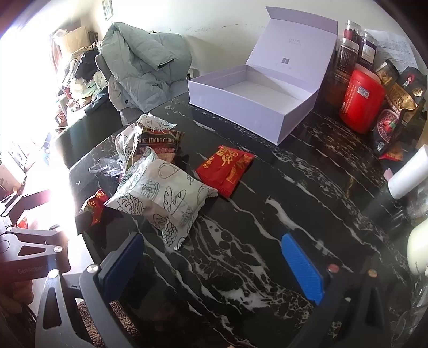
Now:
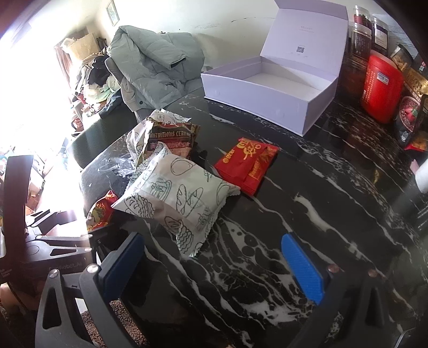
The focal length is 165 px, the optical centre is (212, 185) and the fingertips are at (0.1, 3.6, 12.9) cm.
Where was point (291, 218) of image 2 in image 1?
[262, 217]
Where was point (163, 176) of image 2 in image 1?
[152, 178]
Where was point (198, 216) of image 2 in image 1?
[182, 214]
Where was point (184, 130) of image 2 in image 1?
[170, 137]
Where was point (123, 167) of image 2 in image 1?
[111, 167]
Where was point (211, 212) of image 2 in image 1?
[192, 211]
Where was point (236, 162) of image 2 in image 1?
[215, 168]
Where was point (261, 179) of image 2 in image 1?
[236, 183]
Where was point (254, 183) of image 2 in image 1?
[230, 186]
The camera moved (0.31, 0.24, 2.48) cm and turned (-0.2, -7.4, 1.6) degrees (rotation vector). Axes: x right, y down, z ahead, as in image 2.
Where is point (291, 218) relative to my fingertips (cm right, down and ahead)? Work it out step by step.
Match in image 1: (262, 217)
Lens distortion: too large to triangulate
Estimated depth ≈ 15.1 cm
Right of the camera ≈ 7.9 cm
Down from the camera ≈ 3.3 cm
From the fingertips = (right, down, depth) − fingertips = (7.9, 3.3, 15.1) − (0.1, 3.6, 12.9) = (7.8, -0.3, 2.2) cm
Between the fingers? no
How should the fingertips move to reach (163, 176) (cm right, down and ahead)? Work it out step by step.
Match in image 1: (152, 178)
Lens distortion: too large to triangulate
Estimated depth ≈ 14.0 cm
Right of the camera = (x − centre x) × depth ÷ focal length = (163 − 212) × 14.0 ÷ 165 = -4.2 cm
Down from the camera = (y − centre y) × depth ÷ focal length = (176 − 185) × 14.0 ÷ 165 = -0.8 cm
From the fingertips = (right, down, depth) − fingertips = (-4.2, -0.8, 14.0) − (0.1, 3.6, 12.9) = (-4.3, -4.4, 1.1) cm
Between the fingers? no
